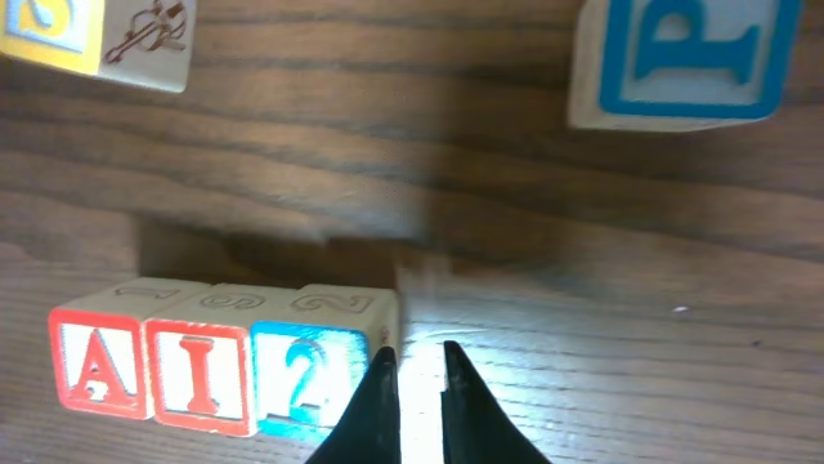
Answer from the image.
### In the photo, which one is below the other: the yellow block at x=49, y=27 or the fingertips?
the fingertips

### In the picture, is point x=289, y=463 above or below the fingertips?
below

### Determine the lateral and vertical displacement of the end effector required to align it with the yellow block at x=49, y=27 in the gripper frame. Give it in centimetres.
left 8.2 cm, then up 7.4 cm

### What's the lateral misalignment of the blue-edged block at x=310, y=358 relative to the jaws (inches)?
left 0.9 in

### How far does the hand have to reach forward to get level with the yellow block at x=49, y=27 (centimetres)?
3.3 cm

